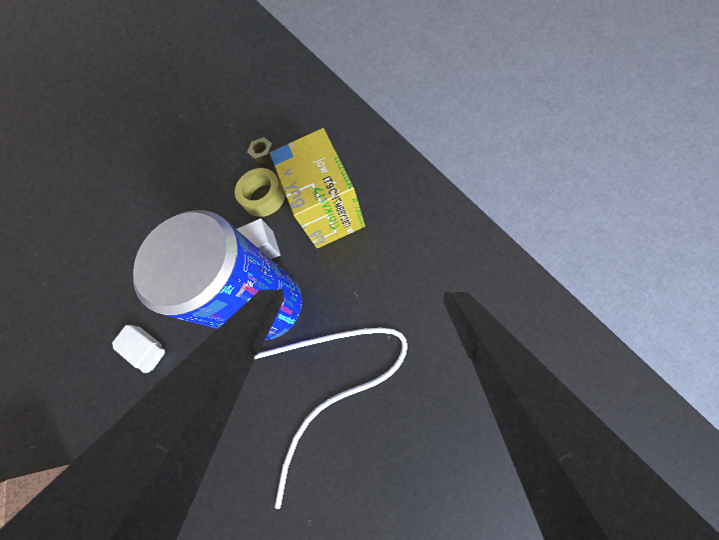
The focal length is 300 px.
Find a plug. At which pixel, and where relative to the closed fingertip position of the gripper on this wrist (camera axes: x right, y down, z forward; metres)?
(138,348), offset (-0.206, 0.063, 0.167)

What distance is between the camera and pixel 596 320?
0.790ft

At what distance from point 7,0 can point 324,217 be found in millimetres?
873

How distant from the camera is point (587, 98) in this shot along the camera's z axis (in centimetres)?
105.3

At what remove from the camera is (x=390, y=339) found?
10.27 inches

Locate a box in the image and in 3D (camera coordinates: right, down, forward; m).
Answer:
[318,188], at (-0.033, -0.066, 0.245)

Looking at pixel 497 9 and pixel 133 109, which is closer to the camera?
pixel 133 109

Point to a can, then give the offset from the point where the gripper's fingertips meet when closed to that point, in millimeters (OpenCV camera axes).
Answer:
(209, 272), offset (-85, -8, 54)

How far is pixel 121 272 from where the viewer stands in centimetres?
32.9

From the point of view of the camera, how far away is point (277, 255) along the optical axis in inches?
11.91

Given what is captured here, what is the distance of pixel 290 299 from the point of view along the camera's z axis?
252 millimetres

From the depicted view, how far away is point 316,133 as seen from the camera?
10.45 inches

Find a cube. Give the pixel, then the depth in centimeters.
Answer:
(261, 237), 28.1 centimeters

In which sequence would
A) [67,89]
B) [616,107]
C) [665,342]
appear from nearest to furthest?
[67,89]
[665,342]
[616,107]

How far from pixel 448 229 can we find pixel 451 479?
0.201m

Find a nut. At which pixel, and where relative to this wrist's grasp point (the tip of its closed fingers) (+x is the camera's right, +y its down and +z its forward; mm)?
[259,148], offset (-117, -149, 236)

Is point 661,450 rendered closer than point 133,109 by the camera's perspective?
Yes

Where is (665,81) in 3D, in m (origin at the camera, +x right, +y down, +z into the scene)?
(1.032, -0.635, 1.028)

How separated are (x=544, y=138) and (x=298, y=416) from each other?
1172 millimetres

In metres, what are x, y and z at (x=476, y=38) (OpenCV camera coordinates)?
(0.473, -0.933, 1.229)

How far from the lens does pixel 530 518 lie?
20.6 centimetres

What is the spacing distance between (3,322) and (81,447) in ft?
0.597
